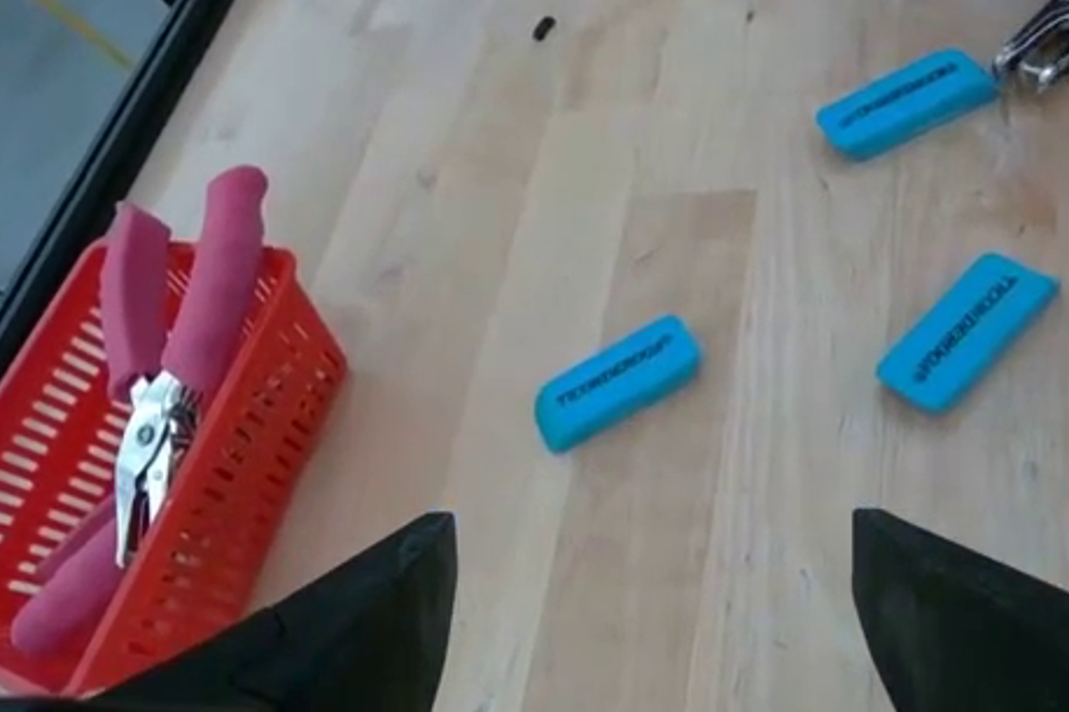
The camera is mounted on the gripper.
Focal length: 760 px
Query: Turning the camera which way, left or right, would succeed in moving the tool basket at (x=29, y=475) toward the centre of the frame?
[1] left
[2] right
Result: 1
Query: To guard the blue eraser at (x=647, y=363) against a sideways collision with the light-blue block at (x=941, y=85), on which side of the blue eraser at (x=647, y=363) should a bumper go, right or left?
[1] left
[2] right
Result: 2
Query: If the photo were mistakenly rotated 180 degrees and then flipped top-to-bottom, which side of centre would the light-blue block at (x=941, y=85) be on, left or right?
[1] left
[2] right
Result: 1
